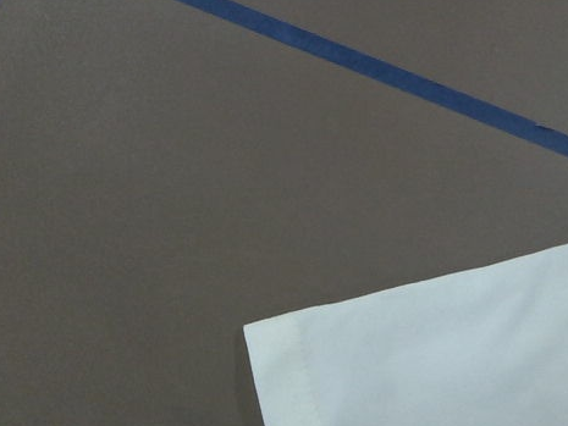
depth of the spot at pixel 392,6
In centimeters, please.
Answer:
24.9
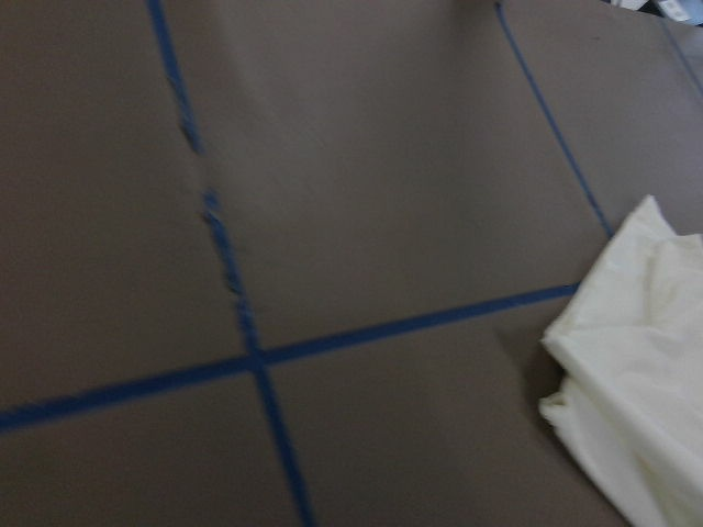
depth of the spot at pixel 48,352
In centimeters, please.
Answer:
27.2
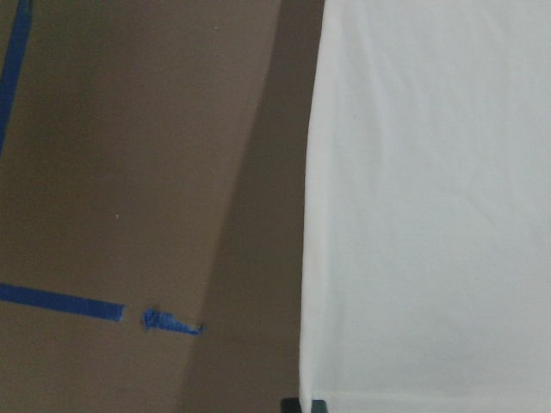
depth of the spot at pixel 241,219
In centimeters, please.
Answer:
24.8
